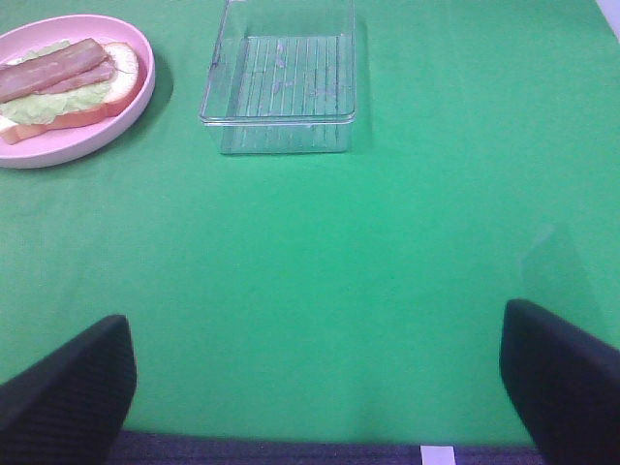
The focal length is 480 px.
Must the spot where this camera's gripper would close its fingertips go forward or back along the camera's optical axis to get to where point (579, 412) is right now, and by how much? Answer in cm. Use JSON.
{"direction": "back", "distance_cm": 3.0}

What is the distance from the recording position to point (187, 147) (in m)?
0.451

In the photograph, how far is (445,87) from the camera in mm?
475

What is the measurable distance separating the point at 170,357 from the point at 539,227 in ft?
0.957

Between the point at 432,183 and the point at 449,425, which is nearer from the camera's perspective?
the point at 449,425

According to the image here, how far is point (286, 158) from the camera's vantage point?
0.437m

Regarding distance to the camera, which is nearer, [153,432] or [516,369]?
[516,369]

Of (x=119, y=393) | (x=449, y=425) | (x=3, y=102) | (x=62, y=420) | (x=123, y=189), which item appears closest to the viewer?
(x=62, y=420)

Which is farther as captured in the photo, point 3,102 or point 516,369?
point 3,102

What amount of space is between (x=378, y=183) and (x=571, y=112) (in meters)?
0.194

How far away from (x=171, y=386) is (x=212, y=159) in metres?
0.201

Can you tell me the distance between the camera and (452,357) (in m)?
0.326

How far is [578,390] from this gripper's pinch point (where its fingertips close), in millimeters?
58

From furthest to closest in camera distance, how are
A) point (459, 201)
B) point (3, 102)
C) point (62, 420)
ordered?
1. point (3, 102)
2. point (459, 201)
3. point (62, 420)

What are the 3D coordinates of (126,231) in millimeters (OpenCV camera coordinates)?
(-151, 14, 402)

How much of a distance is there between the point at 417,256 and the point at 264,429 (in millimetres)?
164

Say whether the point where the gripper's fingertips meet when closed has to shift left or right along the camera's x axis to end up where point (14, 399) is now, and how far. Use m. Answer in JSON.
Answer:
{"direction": "left", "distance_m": 0.049}

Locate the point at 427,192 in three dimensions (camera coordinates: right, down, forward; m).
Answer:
(0.099, -0.018, 0.405)

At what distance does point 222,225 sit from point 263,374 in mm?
128

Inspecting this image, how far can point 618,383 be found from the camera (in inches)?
3.17

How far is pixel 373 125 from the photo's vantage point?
1.485 feet

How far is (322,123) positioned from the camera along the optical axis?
16.03 inches

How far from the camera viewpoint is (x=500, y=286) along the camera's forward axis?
0.353m

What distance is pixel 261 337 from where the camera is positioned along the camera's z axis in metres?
0.343

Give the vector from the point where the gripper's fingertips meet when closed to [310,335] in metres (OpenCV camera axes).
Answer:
(0.000, 0.054, 0.221)

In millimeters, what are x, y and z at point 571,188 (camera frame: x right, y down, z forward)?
(213, -21, 398)

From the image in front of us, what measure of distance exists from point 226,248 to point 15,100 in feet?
0.855
